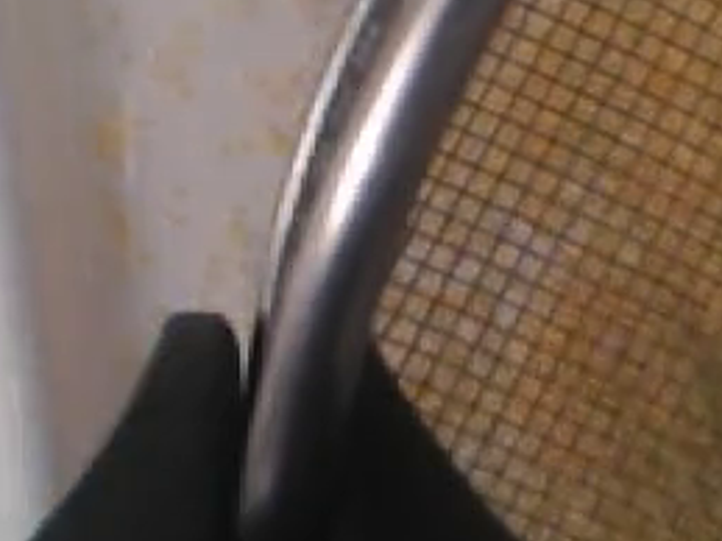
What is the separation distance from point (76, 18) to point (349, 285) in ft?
0.334

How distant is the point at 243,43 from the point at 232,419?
0.098 m

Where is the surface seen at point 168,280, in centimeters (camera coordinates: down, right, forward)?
(0.1, -2.6, 19.0)

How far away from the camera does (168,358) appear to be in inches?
4.26

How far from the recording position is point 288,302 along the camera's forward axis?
9.3 cm

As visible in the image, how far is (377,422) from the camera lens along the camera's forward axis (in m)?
0.099

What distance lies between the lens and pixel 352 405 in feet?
0.325

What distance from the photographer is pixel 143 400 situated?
102 mm

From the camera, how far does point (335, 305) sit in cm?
9.1

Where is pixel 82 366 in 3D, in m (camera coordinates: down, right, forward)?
(0.013, -0.037, 0.186)

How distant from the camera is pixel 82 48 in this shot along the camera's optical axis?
0.180m

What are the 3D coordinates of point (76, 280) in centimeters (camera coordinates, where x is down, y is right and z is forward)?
(0.1, -3.8, 18.4)

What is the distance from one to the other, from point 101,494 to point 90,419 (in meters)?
0.101

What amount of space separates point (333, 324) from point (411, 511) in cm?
1.3

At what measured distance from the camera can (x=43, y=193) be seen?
0.591 ft

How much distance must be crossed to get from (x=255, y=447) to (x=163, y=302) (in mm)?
98

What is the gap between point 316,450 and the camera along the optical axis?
0.094 metres
